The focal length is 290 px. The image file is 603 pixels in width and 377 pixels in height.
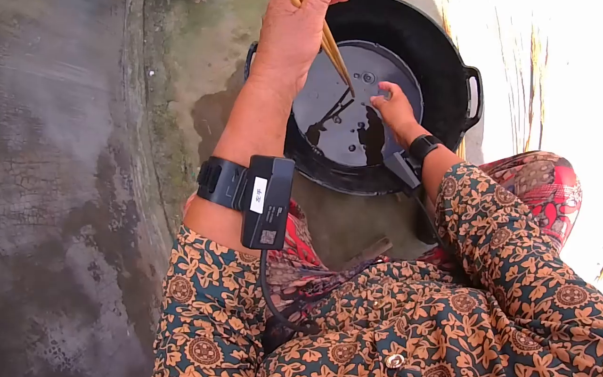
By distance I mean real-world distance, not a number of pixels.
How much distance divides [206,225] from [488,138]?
2.545 ft

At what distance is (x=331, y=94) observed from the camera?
4.764ft

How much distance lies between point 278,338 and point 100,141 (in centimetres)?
59.8

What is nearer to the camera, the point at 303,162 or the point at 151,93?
the point at 303,162

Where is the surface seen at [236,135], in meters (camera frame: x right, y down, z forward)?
(-0.052, -0.043, 0.228)

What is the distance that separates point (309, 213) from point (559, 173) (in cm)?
58.2

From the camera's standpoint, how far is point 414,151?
416 mm

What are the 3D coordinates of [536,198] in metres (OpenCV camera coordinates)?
(0.286, 0.014, 0.269)

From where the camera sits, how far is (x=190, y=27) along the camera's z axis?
0.73 metres

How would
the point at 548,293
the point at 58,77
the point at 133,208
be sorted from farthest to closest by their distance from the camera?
the point at 133,208, the point at 58,77, the point at 548,293

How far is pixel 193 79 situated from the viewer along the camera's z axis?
737mm

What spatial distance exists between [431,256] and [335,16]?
0.59 m

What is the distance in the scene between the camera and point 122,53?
67.5 centimetres

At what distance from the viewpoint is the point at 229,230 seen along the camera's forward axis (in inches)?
8.99

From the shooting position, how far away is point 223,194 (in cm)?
22.9

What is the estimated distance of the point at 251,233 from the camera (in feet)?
0.68

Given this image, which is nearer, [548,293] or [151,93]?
[548,293]

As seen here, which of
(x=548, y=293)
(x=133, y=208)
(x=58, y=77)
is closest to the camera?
(x=548, y=293)

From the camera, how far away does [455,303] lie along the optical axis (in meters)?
0.22

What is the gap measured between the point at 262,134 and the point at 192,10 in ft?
2.50

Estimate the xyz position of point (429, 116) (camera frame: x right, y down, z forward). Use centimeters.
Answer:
(30.4, -17.0, 63.0)

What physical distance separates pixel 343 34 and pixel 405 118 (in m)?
0.37
